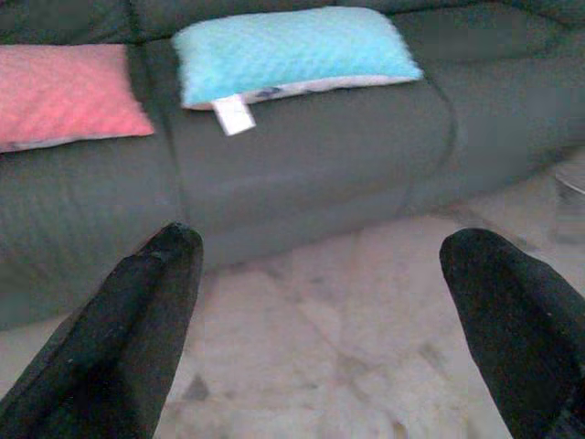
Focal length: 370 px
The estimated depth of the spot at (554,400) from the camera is 2.4 in.
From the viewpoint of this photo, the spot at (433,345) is 33.3 in away.
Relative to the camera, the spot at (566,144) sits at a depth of 36.3 in.
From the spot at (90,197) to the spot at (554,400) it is 23.1 in.
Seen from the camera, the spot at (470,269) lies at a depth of 3.4 in.
